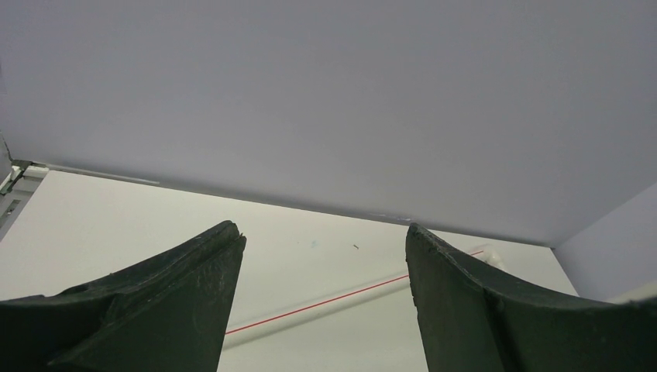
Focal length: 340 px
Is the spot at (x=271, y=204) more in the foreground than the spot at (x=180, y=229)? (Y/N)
N
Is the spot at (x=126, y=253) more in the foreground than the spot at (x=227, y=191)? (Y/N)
Y
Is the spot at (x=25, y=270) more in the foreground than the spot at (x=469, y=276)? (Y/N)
N
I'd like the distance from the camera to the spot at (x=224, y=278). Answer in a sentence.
The photo places the spot at (x=224, y=278) at a depth of 0.126 meters.
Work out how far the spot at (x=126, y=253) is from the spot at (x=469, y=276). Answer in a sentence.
The distance of the spot at (x=126, y=253) from the spot at (x=469, y=276) is about 0.508 meters.
